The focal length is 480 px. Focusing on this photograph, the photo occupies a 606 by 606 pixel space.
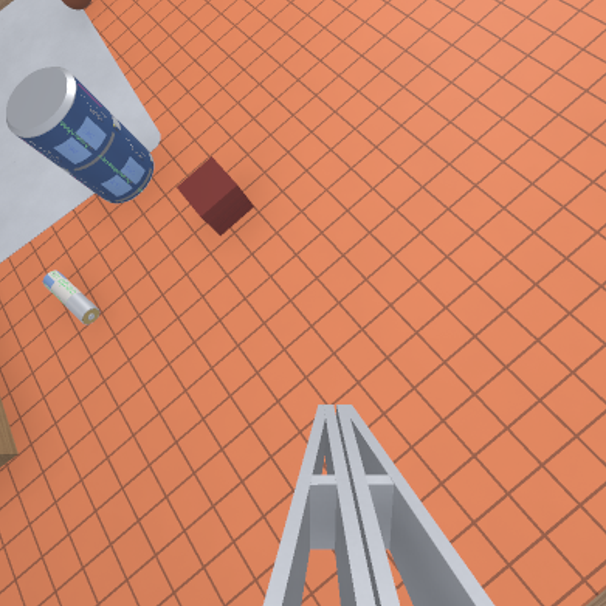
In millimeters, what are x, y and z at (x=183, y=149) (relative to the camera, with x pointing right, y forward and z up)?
(-118, 465, 152)

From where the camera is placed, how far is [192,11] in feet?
1.69

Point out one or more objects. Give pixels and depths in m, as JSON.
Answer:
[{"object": "battery", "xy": [72, 298], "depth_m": 0.429}, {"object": "block", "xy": [216, 196], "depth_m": 0.391}, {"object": "can", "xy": [78, 135], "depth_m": 0.371}]

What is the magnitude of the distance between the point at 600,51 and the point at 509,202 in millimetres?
147

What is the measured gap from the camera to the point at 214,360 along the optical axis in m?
0.40

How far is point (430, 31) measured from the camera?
1.401 feet

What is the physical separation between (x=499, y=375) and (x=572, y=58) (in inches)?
10.36

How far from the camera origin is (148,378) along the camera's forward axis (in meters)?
0.41

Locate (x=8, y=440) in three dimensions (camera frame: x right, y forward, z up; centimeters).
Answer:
(-25.6, 41.9, -11.9)

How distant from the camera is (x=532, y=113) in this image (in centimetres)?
38.2

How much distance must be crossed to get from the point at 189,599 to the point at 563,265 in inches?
13.84

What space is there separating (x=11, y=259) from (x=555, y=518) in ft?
1.69

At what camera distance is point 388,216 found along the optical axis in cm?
39.1

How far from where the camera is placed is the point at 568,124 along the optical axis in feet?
1.22

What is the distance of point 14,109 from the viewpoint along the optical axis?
363 mm
